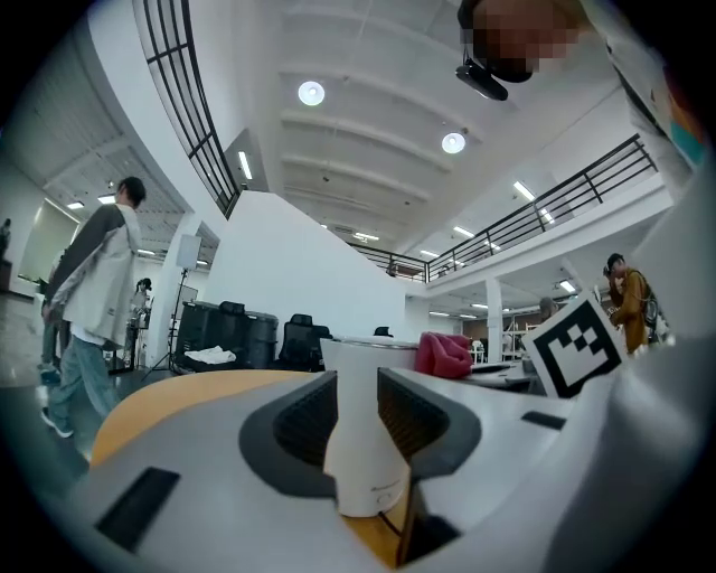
Ranking the point at [461, 222] and the point at [270, 228] by distance from the camera, which comes out farther? The point at [461, 222]
The point at [394, 222] or the point at [322, 157]: which one is farther away from the camera? The point at [394, 222]
How far off is the point at [443, 351] from whoever took this picture, in m? 0.17 m
How far back from the lens is the point at [263, 194], in m? 3.25 m
